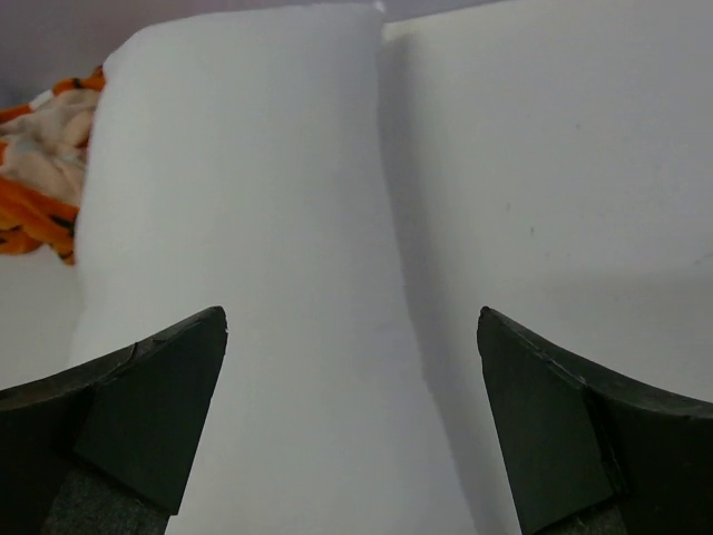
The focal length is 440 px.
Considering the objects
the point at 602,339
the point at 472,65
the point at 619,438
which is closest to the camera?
the point at 619,438

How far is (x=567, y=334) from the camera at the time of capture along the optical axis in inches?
15.84

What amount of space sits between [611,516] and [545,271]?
38.4cm

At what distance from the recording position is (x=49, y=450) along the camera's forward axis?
0.218 feet

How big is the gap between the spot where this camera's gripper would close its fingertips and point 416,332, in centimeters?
30.3

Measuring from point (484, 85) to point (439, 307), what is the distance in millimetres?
279

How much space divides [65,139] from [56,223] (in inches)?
5.01

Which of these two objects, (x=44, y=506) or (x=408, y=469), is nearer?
(x=44, y=506)

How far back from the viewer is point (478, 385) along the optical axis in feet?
1.353

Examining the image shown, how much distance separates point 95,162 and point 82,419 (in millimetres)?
425

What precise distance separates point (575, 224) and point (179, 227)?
0.383 metres

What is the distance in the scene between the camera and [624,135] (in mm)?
450

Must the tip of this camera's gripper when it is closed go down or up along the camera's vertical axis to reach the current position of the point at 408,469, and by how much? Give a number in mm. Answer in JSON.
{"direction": "down", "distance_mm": 172}

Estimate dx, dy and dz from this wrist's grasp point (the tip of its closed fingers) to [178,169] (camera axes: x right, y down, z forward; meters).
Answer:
(-0.162, -0.104, 0.235)

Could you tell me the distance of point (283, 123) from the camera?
42.1cm

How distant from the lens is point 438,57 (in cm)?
55.0

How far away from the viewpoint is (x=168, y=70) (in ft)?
1.305

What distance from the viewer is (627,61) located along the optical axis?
0.480 metres

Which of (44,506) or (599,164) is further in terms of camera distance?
(599,164)

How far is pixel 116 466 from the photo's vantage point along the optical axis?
0.276 feet

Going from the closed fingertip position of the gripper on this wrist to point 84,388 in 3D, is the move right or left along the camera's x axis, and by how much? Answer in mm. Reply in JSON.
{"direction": "left", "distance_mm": 47}

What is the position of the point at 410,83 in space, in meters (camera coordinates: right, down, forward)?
(0.058, -0.232, 0.548)

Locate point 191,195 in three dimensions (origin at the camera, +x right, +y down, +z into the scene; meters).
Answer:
(-0.158, -0.063, 0.391)

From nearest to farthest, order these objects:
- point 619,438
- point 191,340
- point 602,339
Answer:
point 619,438 < point 191,340 < point 602,339

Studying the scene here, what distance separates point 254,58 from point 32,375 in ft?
1.670

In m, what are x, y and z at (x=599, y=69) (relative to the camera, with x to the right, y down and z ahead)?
(0.269, -0.224, 0.486)

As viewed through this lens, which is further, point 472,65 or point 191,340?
point 472,65
